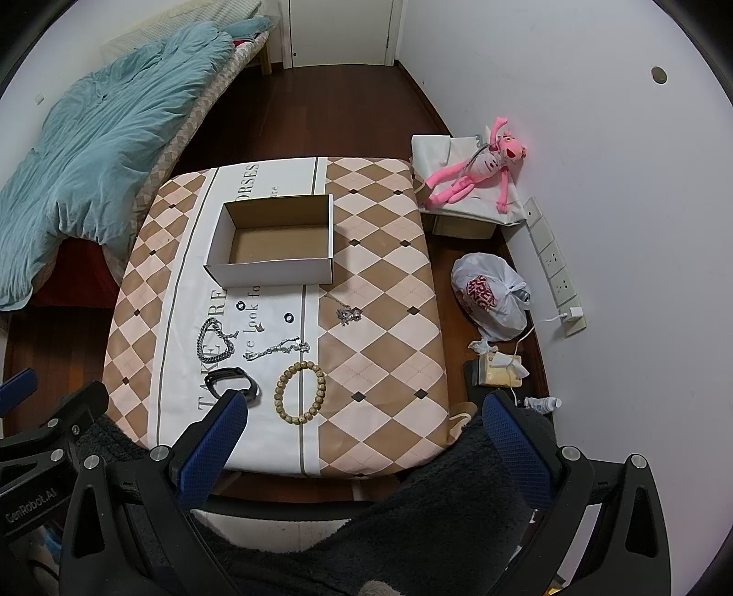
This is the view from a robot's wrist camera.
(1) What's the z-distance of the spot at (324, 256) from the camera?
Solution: About 43.3cm.
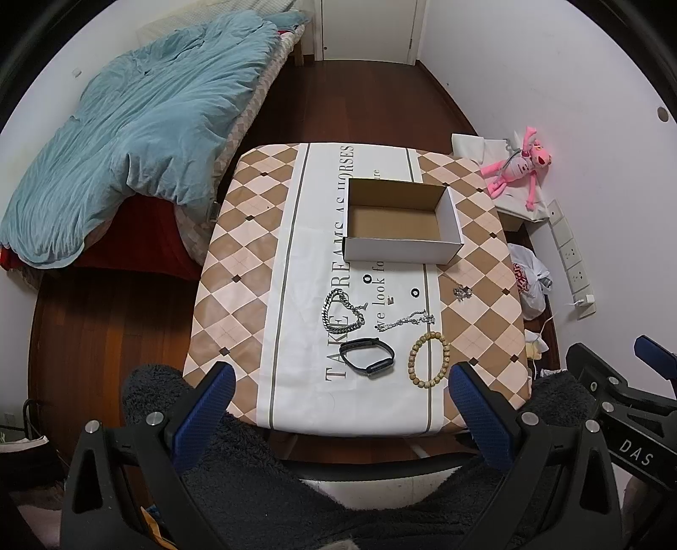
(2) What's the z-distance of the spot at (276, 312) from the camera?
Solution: About 38.4cm.
